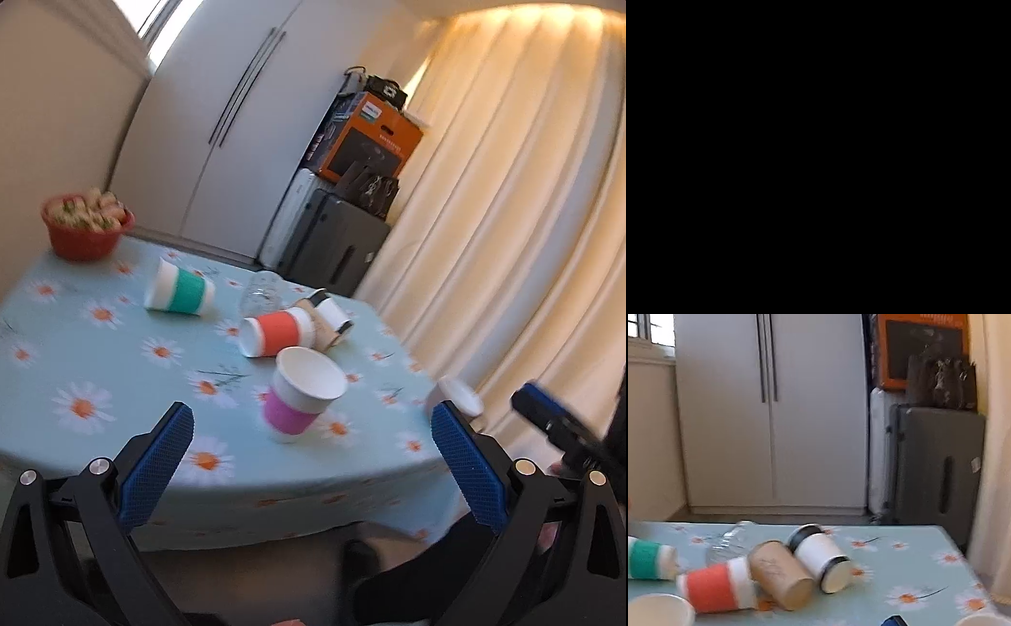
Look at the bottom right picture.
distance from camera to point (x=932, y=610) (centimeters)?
It's roughly 41.2 cm from the lens.

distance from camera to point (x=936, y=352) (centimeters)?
It's roughly 137.3 cm from the lens.

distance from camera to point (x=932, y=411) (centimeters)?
It's roughly 121.1 cm from the lens.

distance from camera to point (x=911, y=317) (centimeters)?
It's roughly 133.8 cm from the lens.

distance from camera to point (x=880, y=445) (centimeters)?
It's roughly 161.4 cm from the lens.

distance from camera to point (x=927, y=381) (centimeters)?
It's roughly 126.2 cm from the lens.

